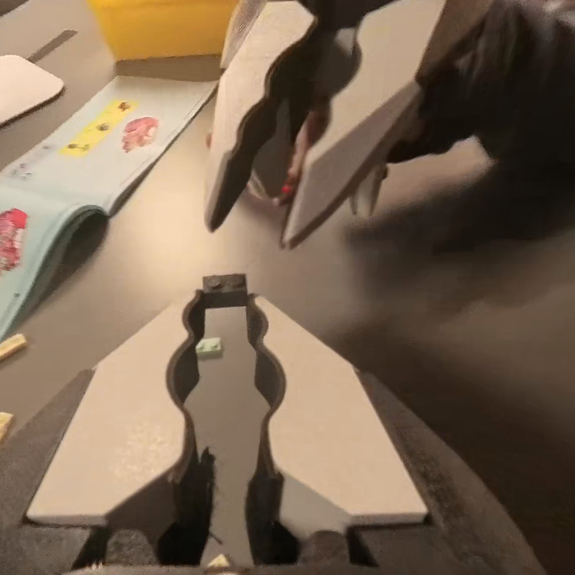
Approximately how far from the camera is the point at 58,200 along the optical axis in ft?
0.84

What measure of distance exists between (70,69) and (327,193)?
46.5cm

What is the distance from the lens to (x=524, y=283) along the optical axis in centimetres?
23.6

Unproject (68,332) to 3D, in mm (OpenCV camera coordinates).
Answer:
(-135, 27, 215)

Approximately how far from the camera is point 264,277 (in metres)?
0.24

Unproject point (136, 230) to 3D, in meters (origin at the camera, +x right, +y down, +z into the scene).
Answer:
(-0.111, -0.040, 0.270)

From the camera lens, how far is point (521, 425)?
0.18 m

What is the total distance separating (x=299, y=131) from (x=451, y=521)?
176 mm

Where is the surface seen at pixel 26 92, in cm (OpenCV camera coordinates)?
(-28.5, -20.9, 40.6)

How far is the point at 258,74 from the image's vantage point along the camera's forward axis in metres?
0.15

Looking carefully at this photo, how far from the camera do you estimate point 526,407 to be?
0.19m

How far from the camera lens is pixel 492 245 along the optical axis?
25.5 cm

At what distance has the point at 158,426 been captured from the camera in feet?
0.24

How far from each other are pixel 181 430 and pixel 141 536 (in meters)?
0.02

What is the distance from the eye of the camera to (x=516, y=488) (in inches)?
6.54
